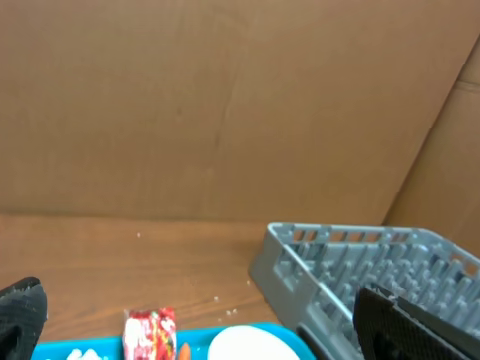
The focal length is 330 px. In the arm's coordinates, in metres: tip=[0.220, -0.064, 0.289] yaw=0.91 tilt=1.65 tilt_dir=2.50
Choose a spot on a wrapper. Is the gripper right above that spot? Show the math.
Wrapper: pixel (151, 332)
Going straight down, the gripper lands: below the picture
Gap right in the picture ≈ 0.009 m
Gap up in the picture ≈ 0.233 m
Picture right, in the arm's axes = (cos(yaw), sin(yaw)) = (cos(0.91), sin(0.91)) = (0.614, 0.790)
Picture up, in the arm's axes = (-sin(yaw), cos(yaw)) = (-0.790, 0.614)
Move = gap right × picture right + gap up × picture up = 0.009 × (0.614, 0.790) + 0.233 × (-0.790, 0.614) = (-0.179, 0.150) m
Target = tip + move = (0.220, -0.064) + (-0.179, 0.150) = (0.041, 0.086) m
Distance to move = √((-0.179)² + 0.150²) = 0.234 m
Lined up (within 0.02 m)? 0.234 ≥ 0.02, so no
